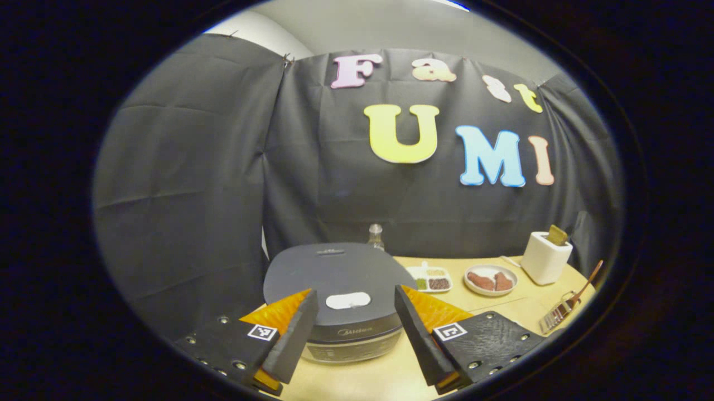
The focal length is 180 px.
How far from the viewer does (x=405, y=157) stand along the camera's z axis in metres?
0.72

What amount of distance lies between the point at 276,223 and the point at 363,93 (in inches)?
35.64

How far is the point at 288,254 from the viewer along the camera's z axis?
309 millimetres

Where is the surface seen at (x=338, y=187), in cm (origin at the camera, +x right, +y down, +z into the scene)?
(-8.5, -7.6, 80.5)

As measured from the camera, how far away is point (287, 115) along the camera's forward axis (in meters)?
0.82

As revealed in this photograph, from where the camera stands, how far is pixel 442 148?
0.69 meters

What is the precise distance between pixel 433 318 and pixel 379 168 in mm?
720

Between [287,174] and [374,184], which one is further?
[287,174]

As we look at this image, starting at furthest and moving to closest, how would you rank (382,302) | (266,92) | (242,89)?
(266,92) → (242,89) → (382,302)

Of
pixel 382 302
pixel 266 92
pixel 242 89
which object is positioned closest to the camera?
pixel 382 302

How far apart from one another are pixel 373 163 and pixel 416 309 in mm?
717

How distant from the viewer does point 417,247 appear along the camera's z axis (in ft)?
2.56

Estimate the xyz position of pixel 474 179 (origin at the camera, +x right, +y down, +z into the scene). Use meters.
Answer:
(0.525, -0.120, 0.669)

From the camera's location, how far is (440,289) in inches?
17.91

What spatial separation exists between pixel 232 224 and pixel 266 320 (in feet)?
2.66

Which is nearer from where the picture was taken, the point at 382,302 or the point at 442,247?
the point at 382,302

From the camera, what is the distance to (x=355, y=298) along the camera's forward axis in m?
0.19

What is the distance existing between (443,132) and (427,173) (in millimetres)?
239

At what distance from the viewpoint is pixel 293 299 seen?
12.2 centimetres

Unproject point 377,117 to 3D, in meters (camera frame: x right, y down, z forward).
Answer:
(0.098, -0.455, 0.744)

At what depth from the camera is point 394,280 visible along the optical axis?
0.23 meters

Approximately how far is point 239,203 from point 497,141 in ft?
4.24

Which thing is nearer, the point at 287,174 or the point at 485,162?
the point at 485,162
